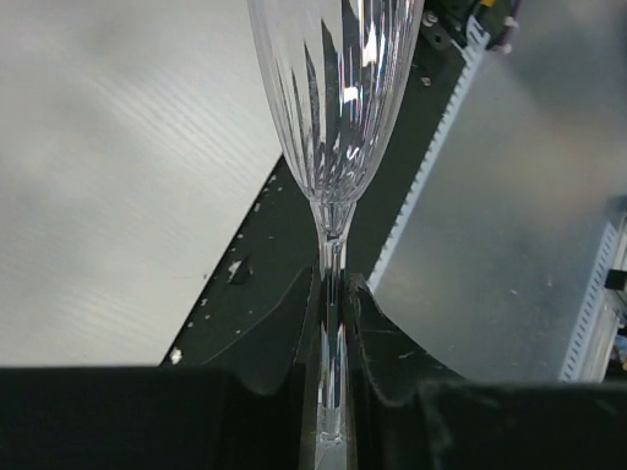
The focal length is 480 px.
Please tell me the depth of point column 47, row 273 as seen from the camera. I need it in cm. ~25.2 centimeters.
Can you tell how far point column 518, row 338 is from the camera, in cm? ~52.2 centimeters.
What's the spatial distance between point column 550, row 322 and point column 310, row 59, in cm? ~55.8 centimeters.
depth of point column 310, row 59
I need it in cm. ~10.6 centimeters.
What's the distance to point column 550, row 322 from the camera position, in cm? ~56.4 centimeters.
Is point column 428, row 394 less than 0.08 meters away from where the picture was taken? Yep.
